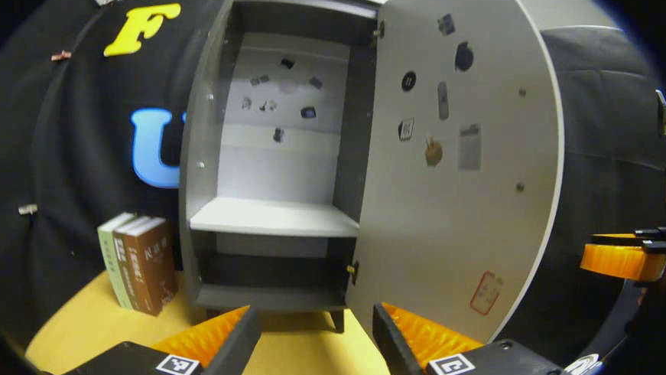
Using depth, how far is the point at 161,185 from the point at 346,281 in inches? around 29.0 inches
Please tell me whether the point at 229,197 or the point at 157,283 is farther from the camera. the point at 229,197
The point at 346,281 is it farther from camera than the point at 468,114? yes
